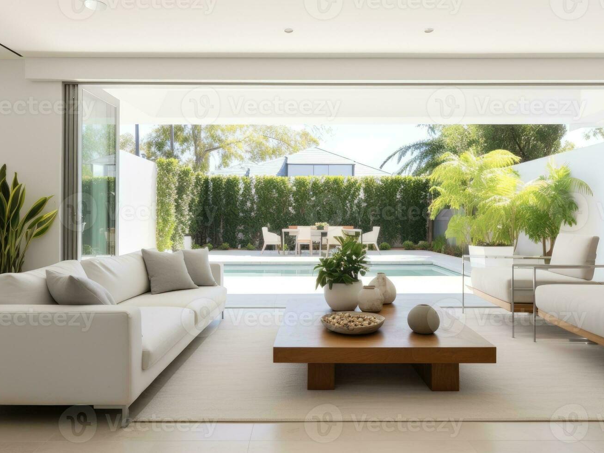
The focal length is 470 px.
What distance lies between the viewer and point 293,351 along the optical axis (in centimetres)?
266

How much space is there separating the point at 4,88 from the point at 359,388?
16.0ft

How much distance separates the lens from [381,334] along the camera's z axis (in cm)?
294

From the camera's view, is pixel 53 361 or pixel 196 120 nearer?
pixel 53 361

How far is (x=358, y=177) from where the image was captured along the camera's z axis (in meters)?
13.1

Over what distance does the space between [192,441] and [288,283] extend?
5181mm

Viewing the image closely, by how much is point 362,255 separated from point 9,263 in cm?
364

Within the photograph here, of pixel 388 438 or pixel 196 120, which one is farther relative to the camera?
pixel 196 120

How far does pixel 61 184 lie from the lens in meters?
5.15

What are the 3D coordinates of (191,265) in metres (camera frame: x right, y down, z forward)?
(-1.06, 0.38, 4.54)

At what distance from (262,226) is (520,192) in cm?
688

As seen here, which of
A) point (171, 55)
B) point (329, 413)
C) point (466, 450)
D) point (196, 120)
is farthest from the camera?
point (196, 120)

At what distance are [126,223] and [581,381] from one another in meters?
7.59

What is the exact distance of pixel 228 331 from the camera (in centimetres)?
439

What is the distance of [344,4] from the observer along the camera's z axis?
3844mm

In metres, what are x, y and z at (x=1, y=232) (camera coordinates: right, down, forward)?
(-3.06, 0.06, 4.75)

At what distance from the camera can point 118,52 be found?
4.88 meters

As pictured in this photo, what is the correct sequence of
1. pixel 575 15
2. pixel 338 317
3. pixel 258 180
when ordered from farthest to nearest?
pixel 258 180, pixel 575 15, pixel 338 317

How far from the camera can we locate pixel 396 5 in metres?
3.88

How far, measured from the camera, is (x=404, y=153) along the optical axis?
19542 millimetres

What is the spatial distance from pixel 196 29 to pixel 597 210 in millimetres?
6433

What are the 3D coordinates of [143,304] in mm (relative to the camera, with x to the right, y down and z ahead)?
(-1208, 598, 3591)

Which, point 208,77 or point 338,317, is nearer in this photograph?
point 338,317
